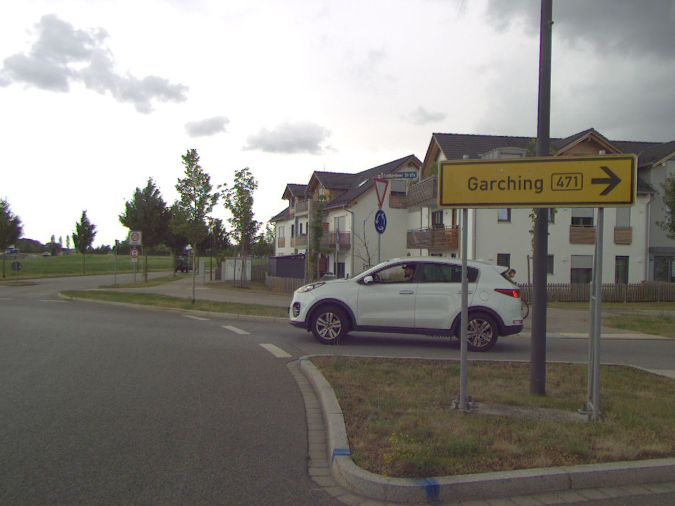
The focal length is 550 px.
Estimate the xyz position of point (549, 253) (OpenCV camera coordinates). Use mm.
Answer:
(12516, -4, 33105)

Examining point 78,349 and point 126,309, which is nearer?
point 78,349

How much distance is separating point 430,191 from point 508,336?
688 cm

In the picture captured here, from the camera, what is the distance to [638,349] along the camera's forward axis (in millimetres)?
10384

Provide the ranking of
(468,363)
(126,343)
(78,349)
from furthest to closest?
(126,343) → (78,349) → (468,363)

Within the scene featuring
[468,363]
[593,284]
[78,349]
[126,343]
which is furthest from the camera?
[593,284]

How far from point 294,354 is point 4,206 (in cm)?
4219

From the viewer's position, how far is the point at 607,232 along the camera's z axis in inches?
1323

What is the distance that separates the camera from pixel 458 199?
5.46 metres

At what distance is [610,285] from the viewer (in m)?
29.3

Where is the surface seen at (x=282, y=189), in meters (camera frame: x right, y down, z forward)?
(-5.83, -6.44, 58.77)

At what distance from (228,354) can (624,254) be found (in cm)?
3186

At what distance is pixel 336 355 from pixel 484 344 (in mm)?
3266

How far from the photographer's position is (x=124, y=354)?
26.2 ft

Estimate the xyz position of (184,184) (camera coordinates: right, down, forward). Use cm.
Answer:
(-547, -235, 1968)

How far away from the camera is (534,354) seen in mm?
9312

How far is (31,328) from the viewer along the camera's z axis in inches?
407

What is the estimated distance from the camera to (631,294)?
1166 inches

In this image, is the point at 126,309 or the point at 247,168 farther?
the point at 247,168

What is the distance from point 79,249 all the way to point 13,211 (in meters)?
12.5

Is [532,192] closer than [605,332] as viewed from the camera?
Yes

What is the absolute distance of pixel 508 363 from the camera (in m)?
7.85

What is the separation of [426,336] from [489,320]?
5.25ft
